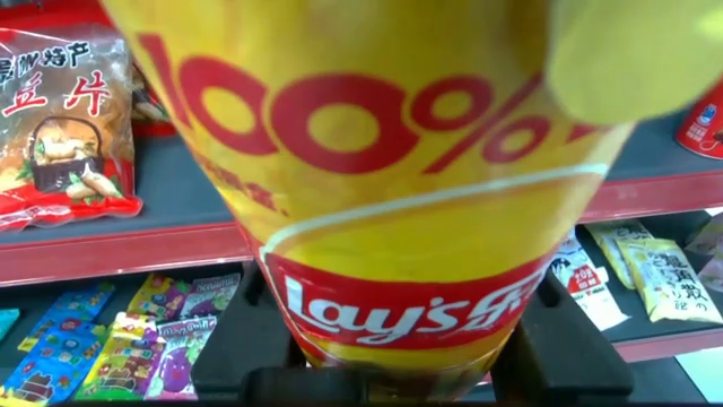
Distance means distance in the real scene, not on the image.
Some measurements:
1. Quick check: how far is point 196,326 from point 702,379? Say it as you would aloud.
one hundred thirty-two centimetres
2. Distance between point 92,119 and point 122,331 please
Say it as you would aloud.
forty-nine centimetres
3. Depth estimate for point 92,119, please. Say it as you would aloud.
thirty-six centimetres
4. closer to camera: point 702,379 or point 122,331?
point 122,331
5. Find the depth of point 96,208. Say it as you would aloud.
thirty-five centimetres
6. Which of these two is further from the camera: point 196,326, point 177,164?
point 196,326
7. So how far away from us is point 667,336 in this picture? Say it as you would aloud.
seventy centimetres
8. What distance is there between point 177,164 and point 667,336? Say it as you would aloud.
eighty-eight centimetres
